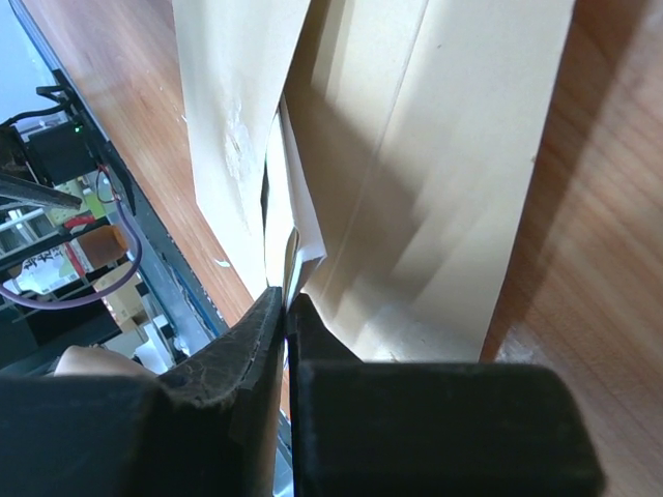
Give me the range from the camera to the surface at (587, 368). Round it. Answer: approx. 0.09 m
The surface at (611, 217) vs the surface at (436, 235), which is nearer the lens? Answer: the surface at (611, 217)
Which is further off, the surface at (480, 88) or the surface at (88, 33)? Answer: the surface at (88, 33)
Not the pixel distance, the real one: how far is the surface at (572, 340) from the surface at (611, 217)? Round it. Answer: approx. 0.03 m
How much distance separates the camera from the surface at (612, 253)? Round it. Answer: approx. 0.07 m
